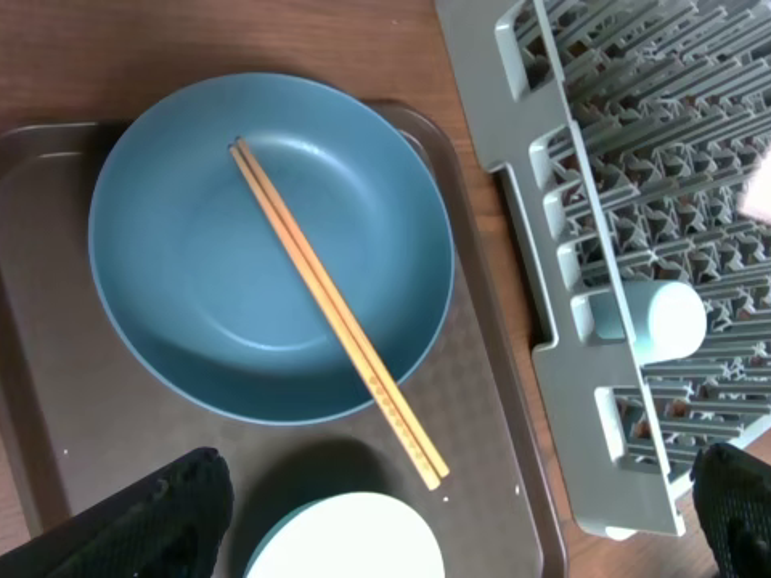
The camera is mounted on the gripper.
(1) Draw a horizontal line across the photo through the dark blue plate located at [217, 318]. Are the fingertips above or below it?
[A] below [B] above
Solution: A
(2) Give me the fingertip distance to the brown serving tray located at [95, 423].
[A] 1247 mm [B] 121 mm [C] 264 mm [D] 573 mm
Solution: C
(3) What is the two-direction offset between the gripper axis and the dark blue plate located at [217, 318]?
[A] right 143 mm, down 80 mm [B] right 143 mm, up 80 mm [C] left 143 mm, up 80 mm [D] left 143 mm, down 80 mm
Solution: D
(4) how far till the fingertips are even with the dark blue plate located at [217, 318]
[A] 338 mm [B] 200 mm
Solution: B
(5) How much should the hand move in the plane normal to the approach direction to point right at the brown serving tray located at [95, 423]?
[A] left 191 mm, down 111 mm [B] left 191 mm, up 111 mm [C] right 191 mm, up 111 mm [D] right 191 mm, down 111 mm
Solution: A
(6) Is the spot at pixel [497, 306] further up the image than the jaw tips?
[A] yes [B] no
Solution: A
